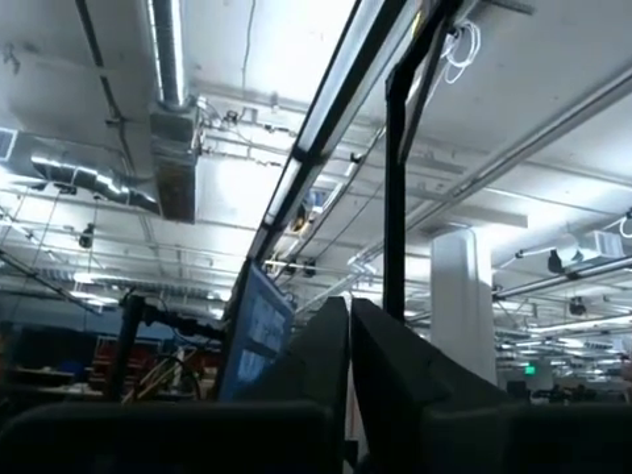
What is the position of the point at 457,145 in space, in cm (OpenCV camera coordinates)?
(88.4, -57.1, 267.5)

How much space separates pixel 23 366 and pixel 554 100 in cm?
516.5

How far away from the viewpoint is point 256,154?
288.0 centimetres

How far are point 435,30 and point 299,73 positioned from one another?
1561 millimetres

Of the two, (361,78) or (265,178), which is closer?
(361,78)

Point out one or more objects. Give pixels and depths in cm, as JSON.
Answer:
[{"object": "ceiling", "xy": [340, 250], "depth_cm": 412.2}]

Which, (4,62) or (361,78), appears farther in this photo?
(4,62)

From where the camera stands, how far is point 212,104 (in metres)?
2.504

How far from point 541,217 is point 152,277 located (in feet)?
13.364

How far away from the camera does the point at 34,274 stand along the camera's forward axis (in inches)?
183.16

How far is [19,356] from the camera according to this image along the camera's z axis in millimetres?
4319

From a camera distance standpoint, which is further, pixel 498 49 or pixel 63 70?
pixel 63 70

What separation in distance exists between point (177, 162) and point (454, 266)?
7.415 ft

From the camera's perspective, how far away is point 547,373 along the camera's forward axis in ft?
15.010

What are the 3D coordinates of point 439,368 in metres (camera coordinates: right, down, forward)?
(0.020, 0.021, 0.068)

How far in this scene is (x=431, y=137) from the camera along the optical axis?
263.9cm

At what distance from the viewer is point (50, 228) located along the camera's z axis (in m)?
4.372

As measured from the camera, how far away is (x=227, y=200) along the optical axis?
3.473m
